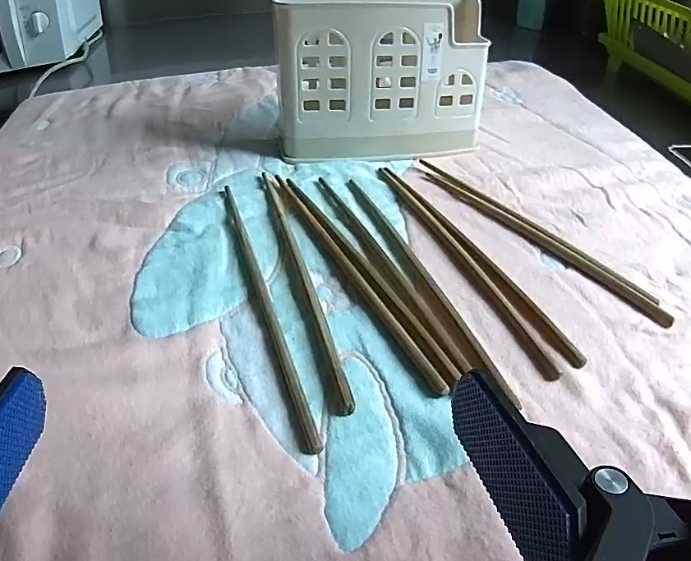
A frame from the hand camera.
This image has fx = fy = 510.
nearest to cam (the surface at column 3, row 62|the surface at column 240, row 255) - the surface at column 240, row 255
the surface at column 398, row 159 distance from viewpoint - 17.5 in
the surface at column 266, row 199 z-depth - 15.3 in
Euclidean distance the surface at column 425, row 363 to the surface at column 195, row 10 - 42.0 in
the surface at column 114, row 538 or the surface at column 195, row 10 farther away - the surface at column 195, row 10
estimated depth of the surface at column 425, row 363 - 10.6 in
distance from the surface at column 266, row 199 to the surface at column 3, row 62 - 26.9 in
